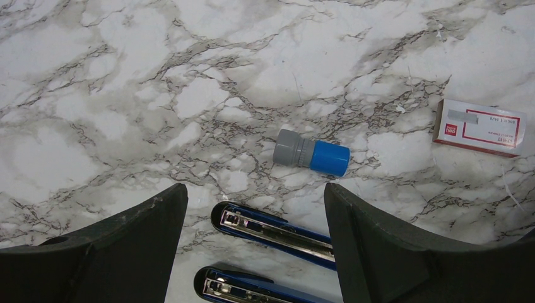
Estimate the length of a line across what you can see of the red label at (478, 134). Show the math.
Actual size ≈ 4.0 cm
Opposite edges: (475, 150), (484, 106)
Apparent size = √((484 - 475)² + (150 - 106)²) = 45 px
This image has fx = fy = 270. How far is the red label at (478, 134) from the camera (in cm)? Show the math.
Distance from the camera = focal length · actual size / apparent size = 270 · 4.0 / 45 = 24.0 cm
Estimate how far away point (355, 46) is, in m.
0.276
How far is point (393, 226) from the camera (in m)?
0.086
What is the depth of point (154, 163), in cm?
28.2
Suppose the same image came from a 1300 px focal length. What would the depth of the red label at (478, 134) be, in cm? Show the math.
Distance from the camera = focal length · actual size / apparent size = 1300 · 4.0 / 45 = 115.6 cm
